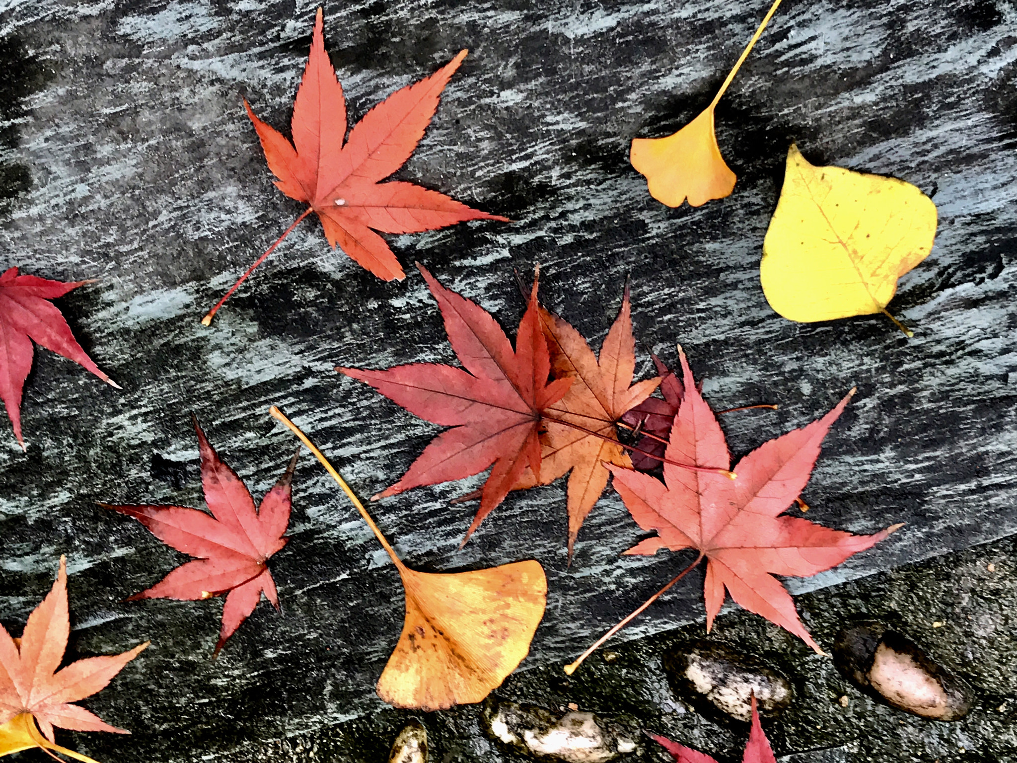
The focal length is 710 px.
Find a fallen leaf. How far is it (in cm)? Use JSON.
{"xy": [736, 515], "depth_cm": 15.7}
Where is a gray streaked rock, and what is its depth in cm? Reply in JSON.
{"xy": [726, 682], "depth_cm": 18.1}
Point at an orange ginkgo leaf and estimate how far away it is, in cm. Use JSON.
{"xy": [453, 624], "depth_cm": 17.3}
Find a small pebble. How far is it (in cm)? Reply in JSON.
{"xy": [899, 672], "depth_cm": 17.6}
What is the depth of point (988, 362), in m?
0.163
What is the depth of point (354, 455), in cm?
17.3
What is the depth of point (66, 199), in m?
0.165
